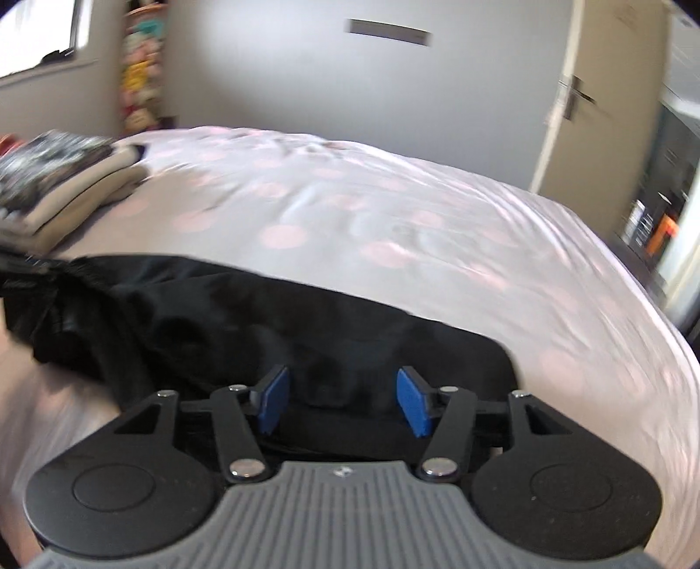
Operator: please estimate depth for the spot at pixel 206,95
Use a full sentence.
Robot: In camera coordinates, the spot at pixel 206,95 has a depth of 1.68 m.
Operator: Estimate the true distance between the spot at pixel 546,150 and the spot at pixel 133,64. Use a full sentence.
Robot: The actual distance between the spot at pixel 546,150 and the spot at pixel 133,64 is close to 2.55 m.
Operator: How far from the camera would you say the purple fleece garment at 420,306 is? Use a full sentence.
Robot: I can't answer that: there isn't a purple fleece garment in the photo.
Operator: What's the camera's distance to the bed at 438,227? Use a full sentence.
Robot: The z-distance from the camera to the bed at 438,227 is 0.59 m.
